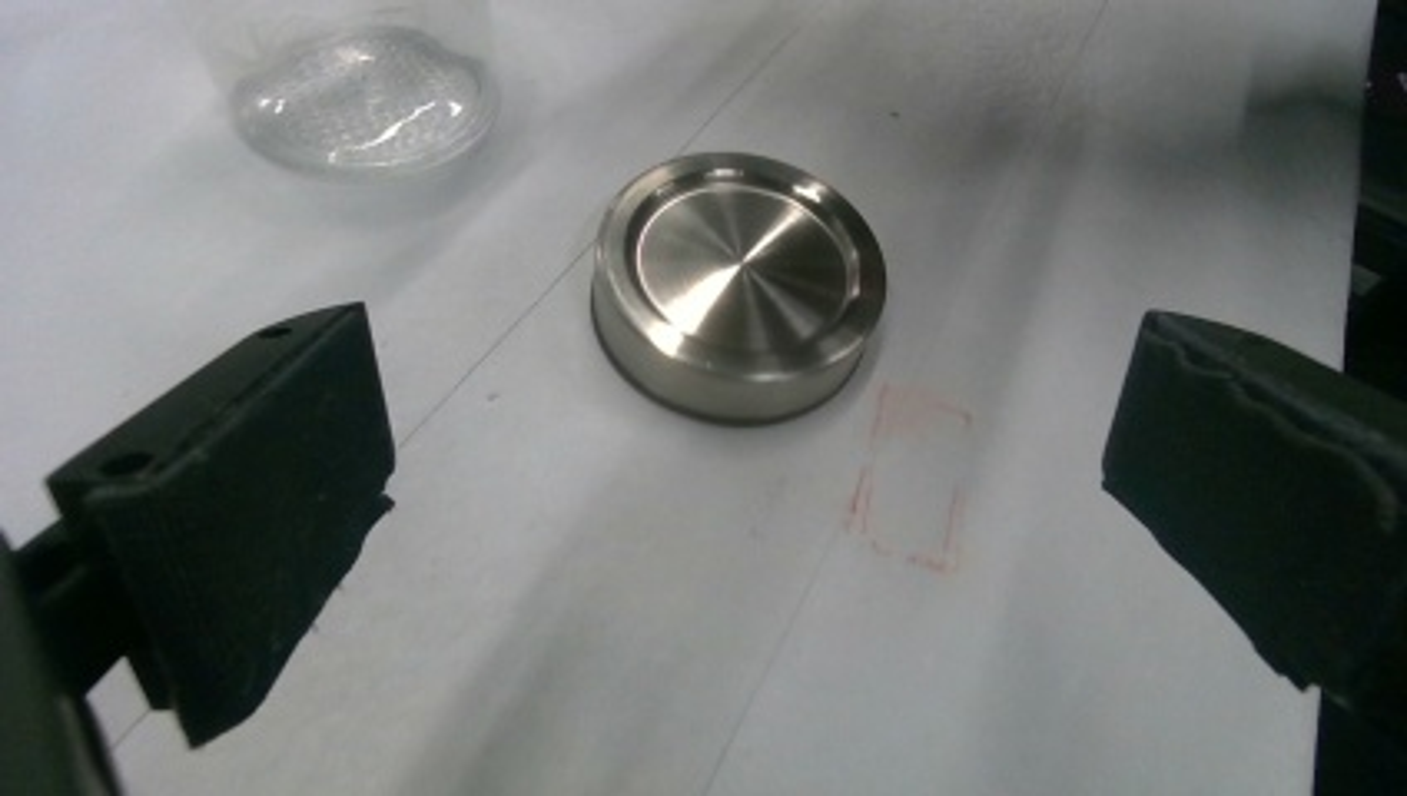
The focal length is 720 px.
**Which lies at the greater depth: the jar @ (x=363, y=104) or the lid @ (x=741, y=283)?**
the jar

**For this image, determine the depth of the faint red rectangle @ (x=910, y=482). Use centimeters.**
17.1 centimeters

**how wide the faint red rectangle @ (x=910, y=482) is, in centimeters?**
2.3 centimeters

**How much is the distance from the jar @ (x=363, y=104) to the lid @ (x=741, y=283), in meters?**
0.130 meters

